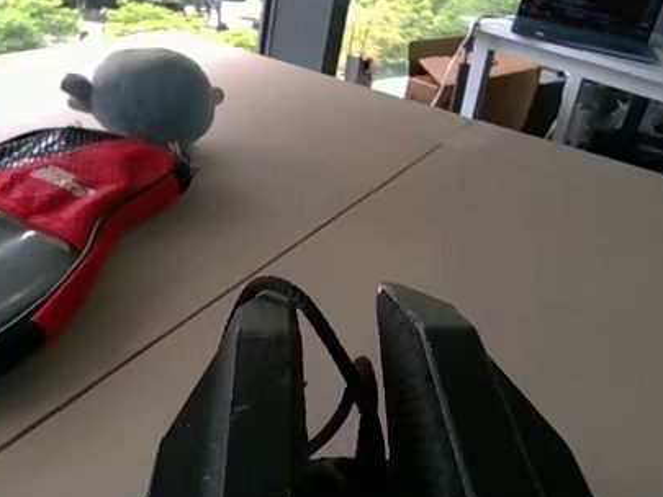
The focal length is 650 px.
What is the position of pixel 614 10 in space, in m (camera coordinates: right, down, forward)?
(0.512, -0.434, 1.226)

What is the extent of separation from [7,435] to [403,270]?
233mm

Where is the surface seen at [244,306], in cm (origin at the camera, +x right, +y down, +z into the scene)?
(-1.2, 0.8, 8.9)

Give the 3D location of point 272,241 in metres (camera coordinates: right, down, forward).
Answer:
(-0.035, -0.004, 0.379)

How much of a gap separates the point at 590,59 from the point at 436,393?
1.189 m

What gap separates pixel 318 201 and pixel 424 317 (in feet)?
1.170

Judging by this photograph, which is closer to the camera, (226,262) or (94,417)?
(94,417)

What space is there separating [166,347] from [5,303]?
7.0 cm

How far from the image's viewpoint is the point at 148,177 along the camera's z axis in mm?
367

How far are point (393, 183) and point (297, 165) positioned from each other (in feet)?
0.240

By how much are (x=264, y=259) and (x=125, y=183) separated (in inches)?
3.48

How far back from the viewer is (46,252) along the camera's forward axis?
0.293 meters

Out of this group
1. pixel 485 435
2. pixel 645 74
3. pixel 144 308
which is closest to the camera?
pixel 485 435

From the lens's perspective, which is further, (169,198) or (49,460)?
(169,198)

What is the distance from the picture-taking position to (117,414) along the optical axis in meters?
0.242

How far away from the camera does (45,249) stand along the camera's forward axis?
296mm

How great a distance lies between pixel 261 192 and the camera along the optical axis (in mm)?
435

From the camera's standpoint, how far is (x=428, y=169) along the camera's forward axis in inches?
20.88

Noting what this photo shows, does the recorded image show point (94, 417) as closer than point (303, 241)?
Yes

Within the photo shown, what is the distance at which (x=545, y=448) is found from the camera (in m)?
0.068

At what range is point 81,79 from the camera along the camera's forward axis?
0.468 m

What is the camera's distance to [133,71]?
443 millimetres

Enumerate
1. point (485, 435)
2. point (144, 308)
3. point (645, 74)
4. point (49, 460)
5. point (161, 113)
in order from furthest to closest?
point (645, 74) > point (161, 113) > point (144, 308) > point (49, 460) > point (485, 435)
